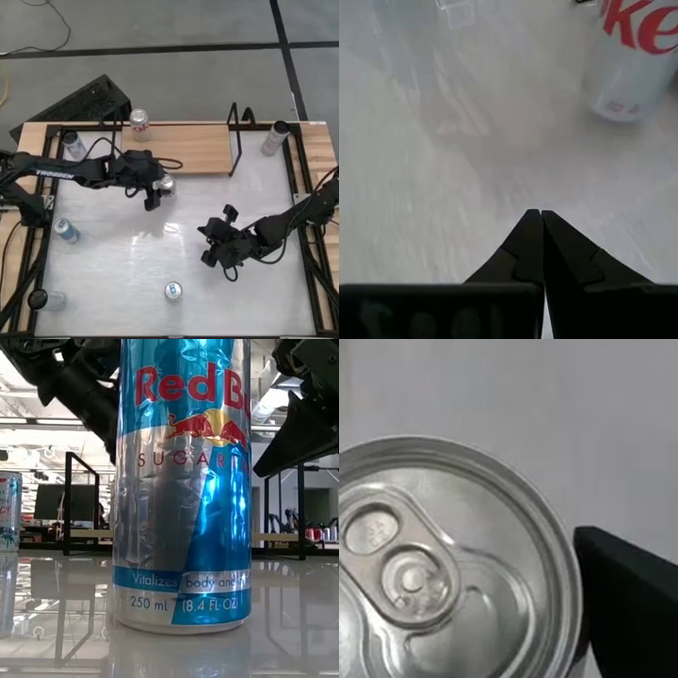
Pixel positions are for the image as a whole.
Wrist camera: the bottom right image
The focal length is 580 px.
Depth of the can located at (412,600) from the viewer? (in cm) It's roughly 9.4 cm from the lens.
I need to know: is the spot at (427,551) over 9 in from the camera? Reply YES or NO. NO
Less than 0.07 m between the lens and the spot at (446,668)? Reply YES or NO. NO
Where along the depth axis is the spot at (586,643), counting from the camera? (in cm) That's 10.2 cm.
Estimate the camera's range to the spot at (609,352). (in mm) That's 305 mm.
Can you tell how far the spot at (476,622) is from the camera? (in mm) Estimated at 96 mm.
